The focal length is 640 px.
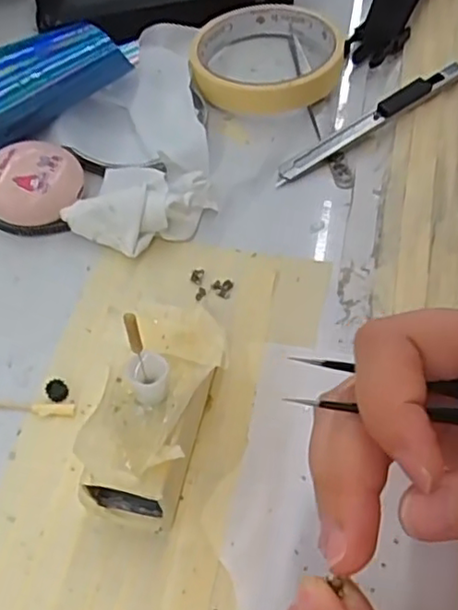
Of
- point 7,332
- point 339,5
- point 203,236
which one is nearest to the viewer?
point 7,332

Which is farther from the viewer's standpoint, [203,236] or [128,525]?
[203,236]

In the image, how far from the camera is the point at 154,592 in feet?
0.733

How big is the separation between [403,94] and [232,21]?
121 mm

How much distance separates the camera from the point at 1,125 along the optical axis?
1.105ft

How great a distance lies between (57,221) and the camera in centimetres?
32.0

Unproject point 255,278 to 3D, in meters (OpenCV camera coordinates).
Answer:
(0.013, -0.012, 0.307)

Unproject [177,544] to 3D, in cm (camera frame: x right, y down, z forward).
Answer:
(-1.9, 9.0, 23.3)

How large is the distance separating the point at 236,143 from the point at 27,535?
0.233 meters

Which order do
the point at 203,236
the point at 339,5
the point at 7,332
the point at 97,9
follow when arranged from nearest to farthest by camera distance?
1. the point at 7,332
2. the point at 203,236
3. the point at 97,9
4. the point at 339,5

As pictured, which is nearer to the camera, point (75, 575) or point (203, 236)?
point (75, 575)

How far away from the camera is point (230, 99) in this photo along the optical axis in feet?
1.212

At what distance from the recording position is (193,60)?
1.249ft

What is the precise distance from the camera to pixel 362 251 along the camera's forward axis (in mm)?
318

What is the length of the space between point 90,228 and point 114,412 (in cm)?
11.2

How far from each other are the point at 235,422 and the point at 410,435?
0.112 meters

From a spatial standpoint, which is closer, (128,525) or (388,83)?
(128,525)

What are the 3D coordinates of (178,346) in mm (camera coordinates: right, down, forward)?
(-19, 16, 246)

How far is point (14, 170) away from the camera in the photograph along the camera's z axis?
31.8cm

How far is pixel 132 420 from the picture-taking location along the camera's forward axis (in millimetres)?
229

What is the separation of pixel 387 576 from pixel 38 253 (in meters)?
0.218

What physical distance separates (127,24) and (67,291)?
19.0cm

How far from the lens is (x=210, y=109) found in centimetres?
37.7
